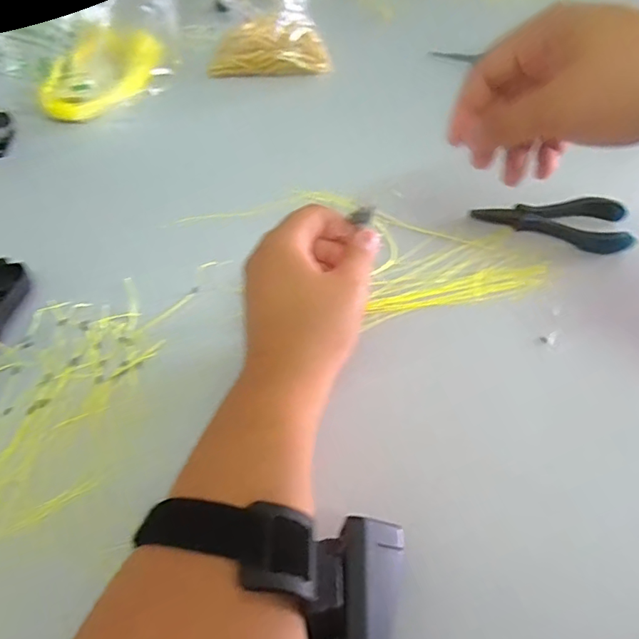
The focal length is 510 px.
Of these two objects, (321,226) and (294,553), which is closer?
(294,553)

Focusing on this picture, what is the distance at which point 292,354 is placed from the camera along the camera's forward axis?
257mm

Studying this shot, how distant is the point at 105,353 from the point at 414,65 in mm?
660

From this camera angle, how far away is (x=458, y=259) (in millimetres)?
395

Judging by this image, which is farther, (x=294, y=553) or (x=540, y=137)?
(x=540, y=137)

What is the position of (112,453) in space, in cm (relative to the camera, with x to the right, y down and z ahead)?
(-12.4, 8.0, 30.3)

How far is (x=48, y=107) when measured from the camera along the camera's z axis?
531 millimetres

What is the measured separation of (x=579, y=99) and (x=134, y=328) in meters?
0.31

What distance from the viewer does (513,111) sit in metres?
0.28

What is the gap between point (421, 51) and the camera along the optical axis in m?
0.76

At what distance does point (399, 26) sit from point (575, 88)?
0.59m

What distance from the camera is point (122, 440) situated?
1.015 feet

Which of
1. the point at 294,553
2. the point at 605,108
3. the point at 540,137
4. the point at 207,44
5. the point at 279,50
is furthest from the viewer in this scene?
the point at 207,44

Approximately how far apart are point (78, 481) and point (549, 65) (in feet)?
1.12

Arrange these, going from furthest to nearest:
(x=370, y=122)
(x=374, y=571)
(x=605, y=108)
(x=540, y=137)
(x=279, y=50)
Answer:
(x=370, y=122) > (x=279, y=50) > (x=540, y=137) > (x=605, y=108) > (x=374, y=571)

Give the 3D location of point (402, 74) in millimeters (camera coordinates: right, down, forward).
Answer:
(129, -380, 785)

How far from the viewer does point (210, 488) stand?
8.74 inches

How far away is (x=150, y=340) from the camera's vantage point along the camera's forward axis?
1.159ft

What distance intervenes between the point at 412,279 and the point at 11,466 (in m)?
0.29

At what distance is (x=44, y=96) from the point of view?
52.2cm

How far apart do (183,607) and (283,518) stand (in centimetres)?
5.1

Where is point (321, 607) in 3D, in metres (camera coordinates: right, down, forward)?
(0.001, 0.123, 0.216)

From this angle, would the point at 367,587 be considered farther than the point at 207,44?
No
